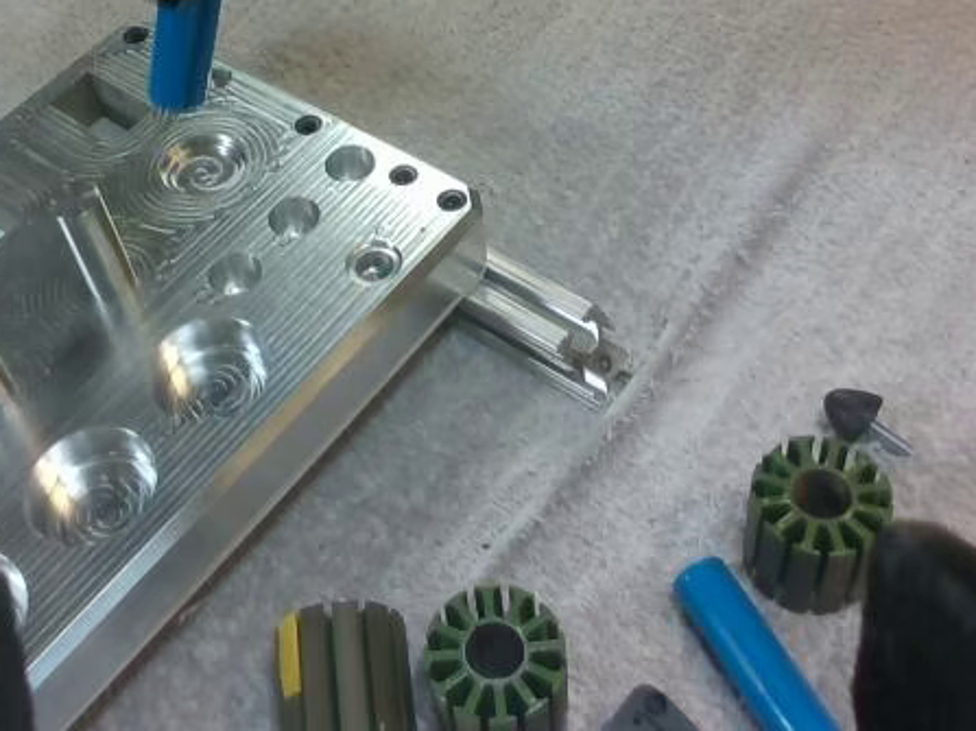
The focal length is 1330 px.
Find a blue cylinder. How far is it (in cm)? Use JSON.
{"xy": [719, 609], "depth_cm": 38.3}
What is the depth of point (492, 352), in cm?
46.8
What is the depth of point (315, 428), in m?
0.42
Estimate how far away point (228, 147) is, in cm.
47.9
